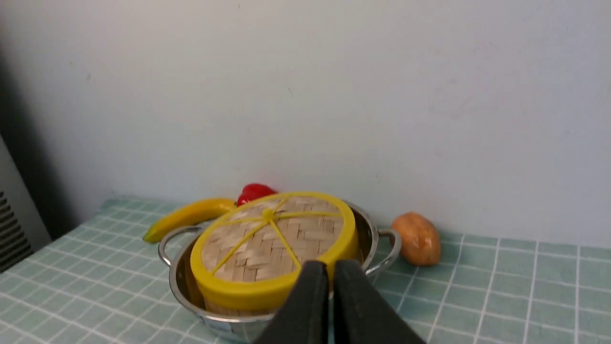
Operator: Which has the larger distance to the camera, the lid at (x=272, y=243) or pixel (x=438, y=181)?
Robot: pixel (x=438, y=181)
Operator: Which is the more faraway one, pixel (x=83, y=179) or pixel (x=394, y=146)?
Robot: pixel (x=83, y=179)
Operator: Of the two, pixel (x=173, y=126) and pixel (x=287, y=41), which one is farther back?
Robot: pixel (x=173, y=126)
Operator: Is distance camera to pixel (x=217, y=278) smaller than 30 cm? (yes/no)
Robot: no
